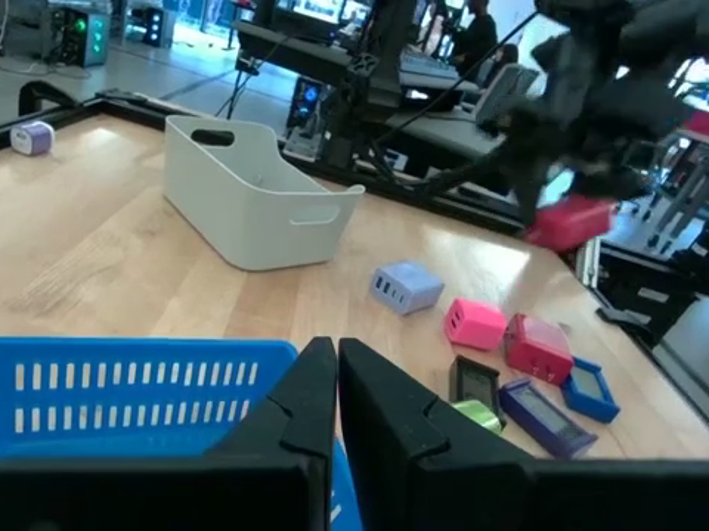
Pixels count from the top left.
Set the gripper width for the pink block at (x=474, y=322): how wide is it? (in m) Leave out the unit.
0.05
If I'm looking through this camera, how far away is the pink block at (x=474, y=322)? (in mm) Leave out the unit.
408
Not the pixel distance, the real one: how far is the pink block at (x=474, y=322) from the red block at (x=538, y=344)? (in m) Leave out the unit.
0.06
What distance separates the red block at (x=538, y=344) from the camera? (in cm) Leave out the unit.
40
